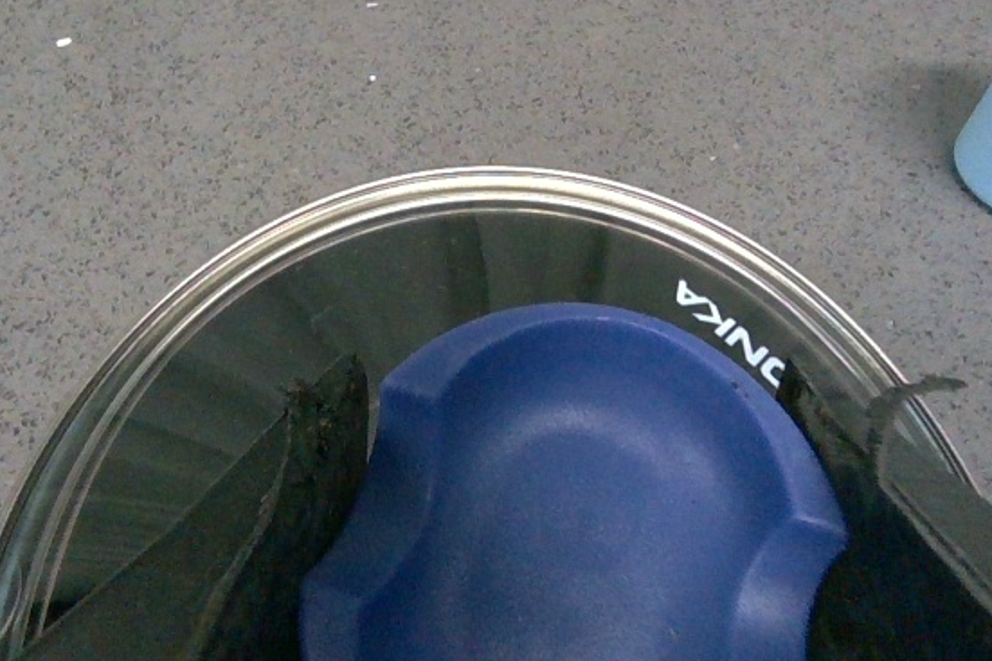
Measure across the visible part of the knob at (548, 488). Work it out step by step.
Real size ≈ 5.1 cm
Endpoints: (364, 488), (830, 488)
Apparent size = 830 − 364 = 466 px
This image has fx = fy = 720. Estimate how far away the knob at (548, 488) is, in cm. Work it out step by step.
Distance from the camera = focal length × real size / apparent size = 720 × 5.1 / 466 = 7.9 cm
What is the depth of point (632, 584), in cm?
7.9
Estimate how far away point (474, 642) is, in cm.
7.4
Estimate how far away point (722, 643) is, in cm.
7.5
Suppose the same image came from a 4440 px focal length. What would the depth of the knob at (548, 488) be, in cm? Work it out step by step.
Distance from the camera = focal length × real size / apparent size = 4440 × 5.1 / 466 = 48.6 cm
